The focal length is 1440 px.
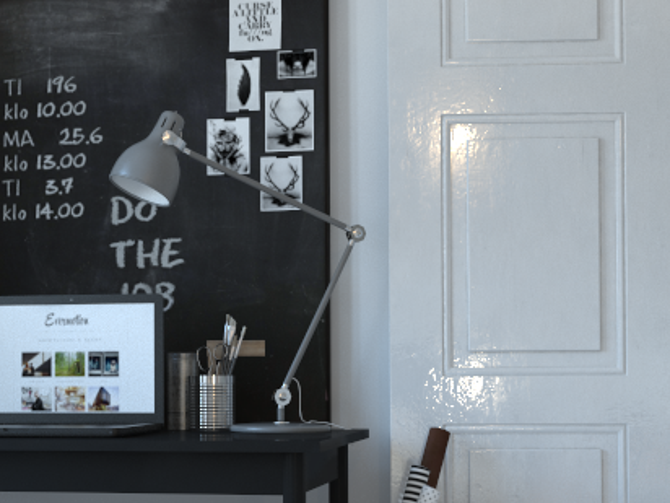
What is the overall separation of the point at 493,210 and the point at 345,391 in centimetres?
58

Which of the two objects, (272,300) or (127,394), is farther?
(272,300)

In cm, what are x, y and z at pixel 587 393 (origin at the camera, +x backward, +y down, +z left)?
(-334, 33, -58)

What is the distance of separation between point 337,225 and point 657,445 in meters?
0.89

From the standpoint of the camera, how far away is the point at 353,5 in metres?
3.62

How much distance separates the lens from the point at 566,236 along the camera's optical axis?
11.0 feet

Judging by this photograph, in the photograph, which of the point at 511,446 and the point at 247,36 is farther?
the point at 247,36

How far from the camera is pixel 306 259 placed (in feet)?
11.6

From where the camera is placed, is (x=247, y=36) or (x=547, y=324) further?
(x=247, y=36)

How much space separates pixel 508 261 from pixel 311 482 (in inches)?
30.1

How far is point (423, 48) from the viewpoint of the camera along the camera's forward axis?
3.41 metres

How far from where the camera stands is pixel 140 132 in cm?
363

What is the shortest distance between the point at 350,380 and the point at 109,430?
81cm

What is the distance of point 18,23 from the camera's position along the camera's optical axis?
3706 millimetres

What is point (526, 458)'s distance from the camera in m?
3.33

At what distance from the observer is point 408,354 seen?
11.0 feet

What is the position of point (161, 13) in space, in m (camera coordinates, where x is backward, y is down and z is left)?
(-3.64, -0.59, 0.43)

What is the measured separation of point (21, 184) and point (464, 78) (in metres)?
1.15

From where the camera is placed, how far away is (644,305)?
132 inches

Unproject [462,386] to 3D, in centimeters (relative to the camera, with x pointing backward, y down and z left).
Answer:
(-334, 31, -29)

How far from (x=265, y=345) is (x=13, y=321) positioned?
620mm
